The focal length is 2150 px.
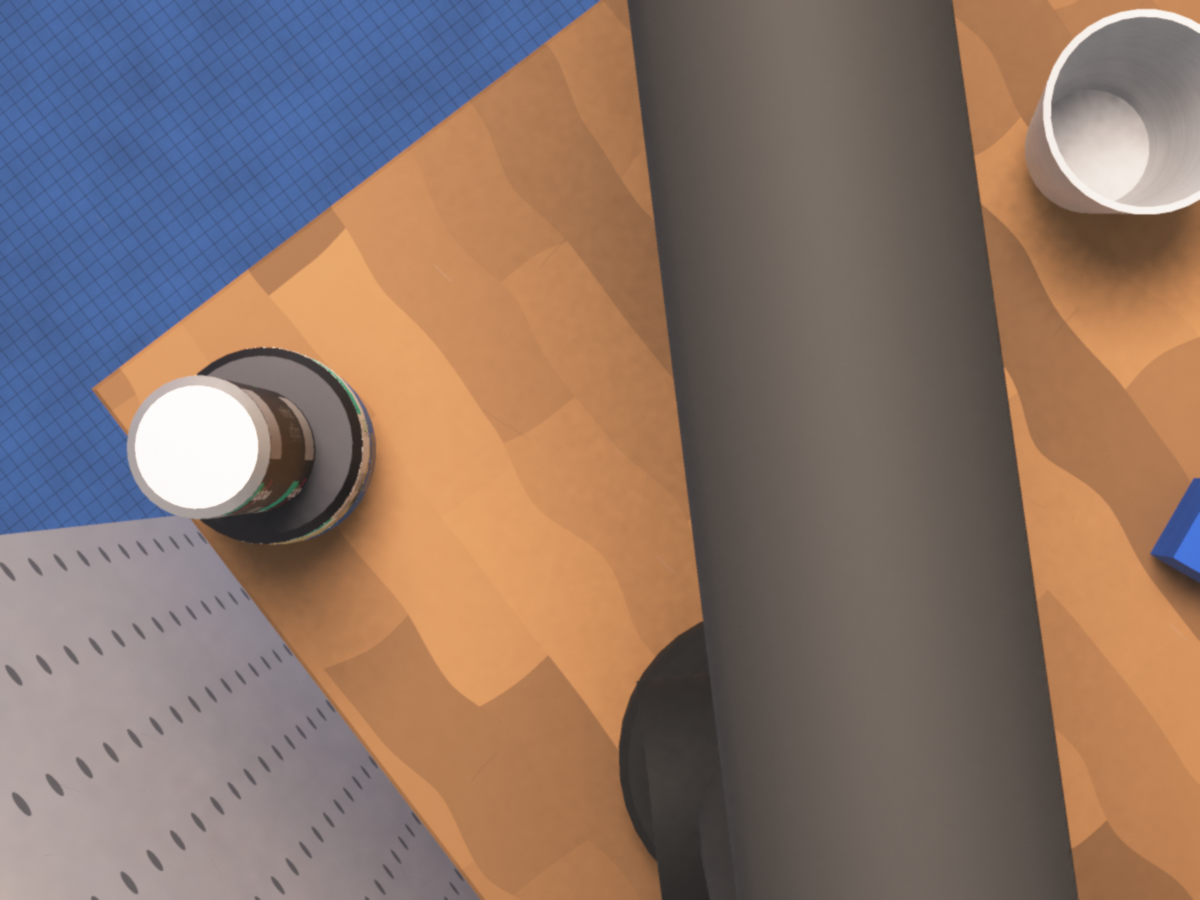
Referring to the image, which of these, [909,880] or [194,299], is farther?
[194,299]

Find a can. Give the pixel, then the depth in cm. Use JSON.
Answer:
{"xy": [219, 448], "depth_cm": 79.0}

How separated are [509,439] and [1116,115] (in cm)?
31.7

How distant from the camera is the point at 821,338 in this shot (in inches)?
19.07

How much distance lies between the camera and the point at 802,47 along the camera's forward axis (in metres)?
0.492

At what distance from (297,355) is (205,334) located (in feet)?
0.282

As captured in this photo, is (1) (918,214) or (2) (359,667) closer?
(1) (918,214)

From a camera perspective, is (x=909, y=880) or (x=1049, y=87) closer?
(x=909, y=880)

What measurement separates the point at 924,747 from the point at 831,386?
0.083 meters

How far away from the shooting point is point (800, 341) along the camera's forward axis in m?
0.486

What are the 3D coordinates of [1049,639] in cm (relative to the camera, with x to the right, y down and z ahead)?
(20.8, 8.7, 99.3)

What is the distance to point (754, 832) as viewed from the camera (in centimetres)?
49.2

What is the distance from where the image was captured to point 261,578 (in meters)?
0.993

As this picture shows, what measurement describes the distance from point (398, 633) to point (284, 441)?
0.616ft

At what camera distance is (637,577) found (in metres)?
0.993

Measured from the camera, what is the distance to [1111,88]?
0.985 m

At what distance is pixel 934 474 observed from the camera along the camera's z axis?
1.585 feet

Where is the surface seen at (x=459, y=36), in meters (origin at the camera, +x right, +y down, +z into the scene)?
(-0.126, -0.371, 1.929)
